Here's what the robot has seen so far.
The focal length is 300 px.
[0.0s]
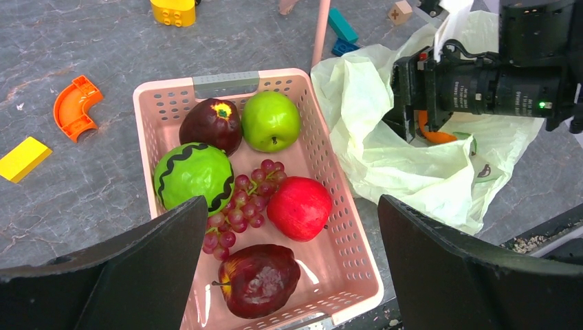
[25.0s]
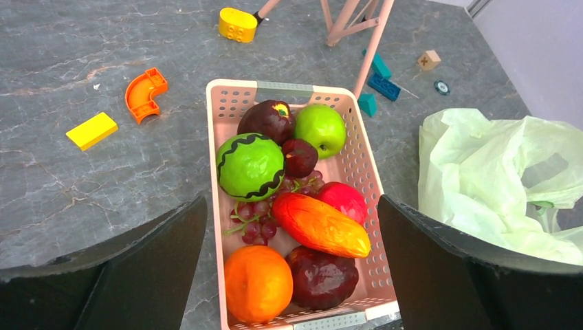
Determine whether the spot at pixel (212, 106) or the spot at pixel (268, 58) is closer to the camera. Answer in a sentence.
The spot at pixel (212, 106) is nearer the lens.
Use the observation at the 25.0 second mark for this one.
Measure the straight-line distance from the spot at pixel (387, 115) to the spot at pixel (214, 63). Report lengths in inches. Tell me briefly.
Estimated: 12.7 inches.
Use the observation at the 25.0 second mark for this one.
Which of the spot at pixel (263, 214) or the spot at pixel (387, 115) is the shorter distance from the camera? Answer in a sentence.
The spot at pixel (263, 214) is closer.
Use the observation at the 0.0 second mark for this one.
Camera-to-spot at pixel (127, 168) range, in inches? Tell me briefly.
Looks like 14.6 inches.
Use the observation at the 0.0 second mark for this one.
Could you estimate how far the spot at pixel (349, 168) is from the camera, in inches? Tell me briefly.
About 11.8 inches from the camera.
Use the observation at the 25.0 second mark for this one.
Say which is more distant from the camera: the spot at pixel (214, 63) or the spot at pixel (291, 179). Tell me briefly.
The spot at pixel (214, 63), by depth.
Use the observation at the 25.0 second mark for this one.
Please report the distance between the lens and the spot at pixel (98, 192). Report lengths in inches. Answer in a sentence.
That's 13.7 inches.
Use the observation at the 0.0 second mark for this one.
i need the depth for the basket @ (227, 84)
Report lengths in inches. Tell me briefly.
About 14.0 inches.
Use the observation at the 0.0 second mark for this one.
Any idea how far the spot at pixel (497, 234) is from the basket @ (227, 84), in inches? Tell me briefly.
roughly 18.5 inches
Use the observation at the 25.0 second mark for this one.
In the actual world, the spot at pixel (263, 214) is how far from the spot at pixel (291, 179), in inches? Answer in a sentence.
It's about 2.5 inches.
